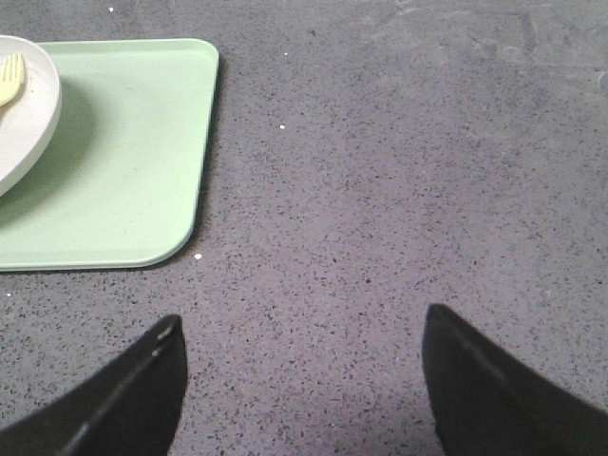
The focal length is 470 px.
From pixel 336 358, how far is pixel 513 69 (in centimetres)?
33.2

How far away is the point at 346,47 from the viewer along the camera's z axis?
1.568 ft

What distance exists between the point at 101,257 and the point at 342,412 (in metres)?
0.188

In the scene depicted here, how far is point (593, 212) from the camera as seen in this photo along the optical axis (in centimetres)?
33.8

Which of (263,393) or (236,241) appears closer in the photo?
(263,393)

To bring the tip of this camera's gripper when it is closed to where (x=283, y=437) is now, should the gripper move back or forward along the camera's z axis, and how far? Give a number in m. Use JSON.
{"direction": "forward", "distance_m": 0.135}

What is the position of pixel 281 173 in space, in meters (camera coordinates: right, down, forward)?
(-0.016, -0.035, 0.372)

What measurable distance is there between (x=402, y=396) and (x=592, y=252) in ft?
0.550

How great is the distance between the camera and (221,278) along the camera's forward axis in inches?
12.33

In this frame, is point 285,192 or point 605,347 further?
point 285,192

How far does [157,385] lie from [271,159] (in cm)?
30.0

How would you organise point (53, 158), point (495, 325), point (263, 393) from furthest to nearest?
1. point (53, 158)
2. point (495, 325)
3. point (263, 393)

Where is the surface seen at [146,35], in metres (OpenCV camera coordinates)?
(-0.164, -0.193, 0.501)

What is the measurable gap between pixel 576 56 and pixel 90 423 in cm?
52.0

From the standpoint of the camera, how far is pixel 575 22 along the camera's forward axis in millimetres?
493

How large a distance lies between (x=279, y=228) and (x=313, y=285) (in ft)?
0.173

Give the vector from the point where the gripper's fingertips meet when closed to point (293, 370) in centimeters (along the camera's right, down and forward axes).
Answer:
(-0.8, 5.7, 15.7)

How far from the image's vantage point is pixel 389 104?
420 millimetres

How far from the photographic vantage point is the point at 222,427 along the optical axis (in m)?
0.256

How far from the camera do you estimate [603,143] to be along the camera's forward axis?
38.0cm

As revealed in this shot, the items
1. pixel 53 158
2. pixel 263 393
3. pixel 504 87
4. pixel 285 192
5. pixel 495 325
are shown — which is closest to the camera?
pixel 263 393

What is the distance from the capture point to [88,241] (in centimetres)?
33.2

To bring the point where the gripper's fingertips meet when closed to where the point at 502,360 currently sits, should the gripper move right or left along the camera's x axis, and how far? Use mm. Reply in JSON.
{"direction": "right", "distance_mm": 34}

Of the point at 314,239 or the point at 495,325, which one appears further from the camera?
the point at 314,239

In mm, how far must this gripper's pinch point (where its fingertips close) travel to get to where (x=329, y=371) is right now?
167

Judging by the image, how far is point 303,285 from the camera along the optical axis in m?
0.308

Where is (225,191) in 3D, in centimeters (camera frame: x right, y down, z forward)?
(-5.8, -2.0, 36.1)
